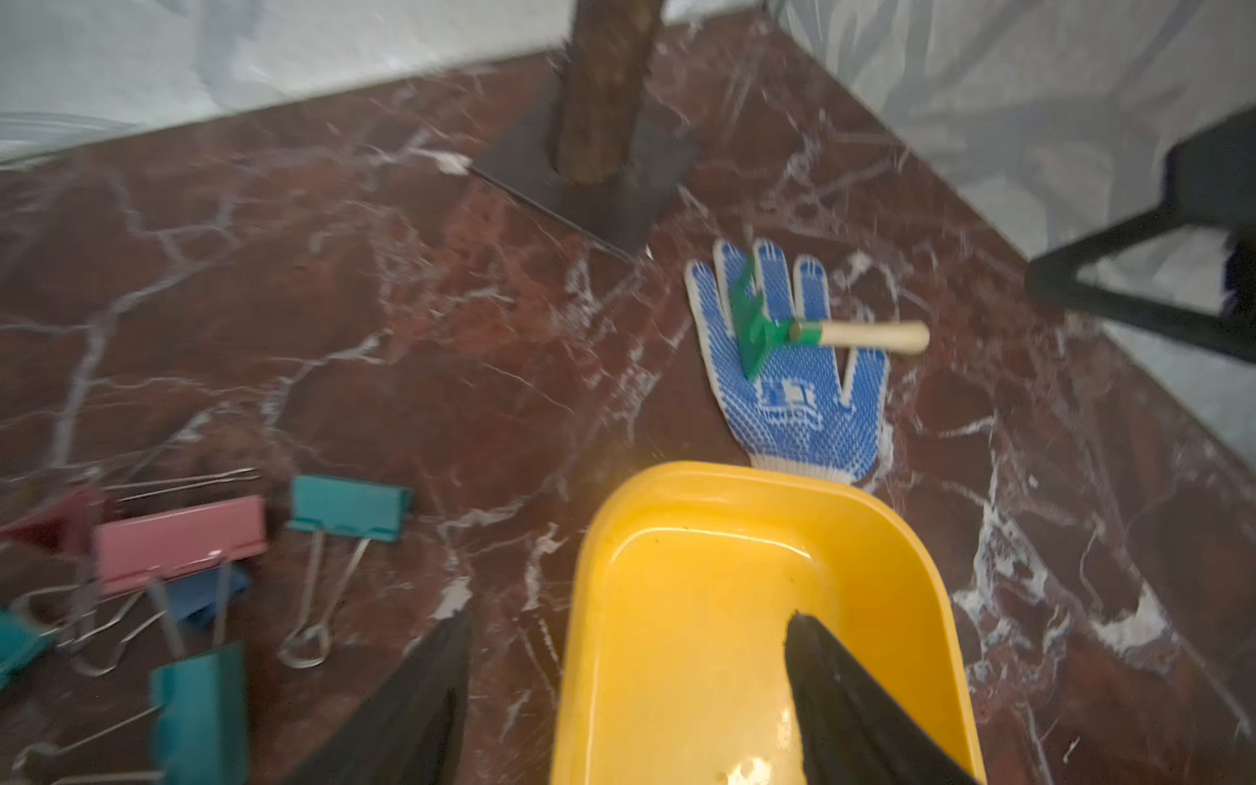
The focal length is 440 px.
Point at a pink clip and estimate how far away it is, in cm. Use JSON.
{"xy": [176, 543], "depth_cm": 18.8}
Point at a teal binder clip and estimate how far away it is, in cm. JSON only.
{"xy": [347, 508], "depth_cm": 22.0}
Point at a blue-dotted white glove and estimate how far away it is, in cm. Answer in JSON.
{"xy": [804, 420], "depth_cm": 29.2}
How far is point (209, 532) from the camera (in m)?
0.196
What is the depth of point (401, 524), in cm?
22.7
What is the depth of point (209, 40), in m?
0.318
